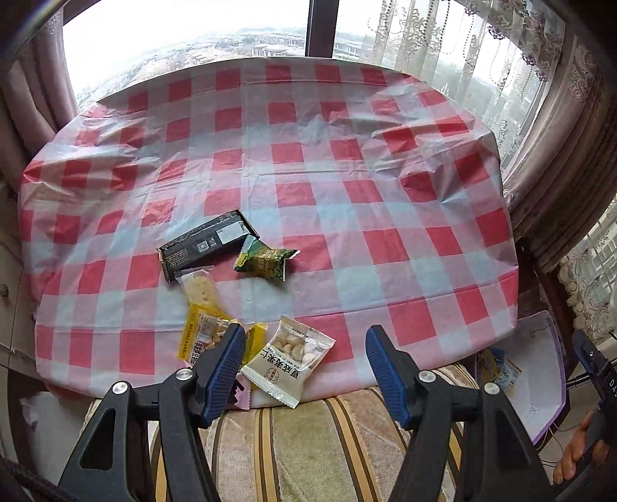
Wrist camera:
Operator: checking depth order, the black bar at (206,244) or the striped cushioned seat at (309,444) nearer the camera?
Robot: the striped cushioned seat
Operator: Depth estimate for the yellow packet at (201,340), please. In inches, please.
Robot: 9 inches
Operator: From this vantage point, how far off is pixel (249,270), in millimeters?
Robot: 276 millimeters
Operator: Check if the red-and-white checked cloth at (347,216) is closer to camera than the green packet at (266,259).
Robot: no
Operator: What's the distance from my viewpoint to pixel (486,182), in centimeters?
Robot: 30 centimeters
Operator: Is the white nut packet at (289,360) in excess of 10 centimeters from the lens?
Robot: yes
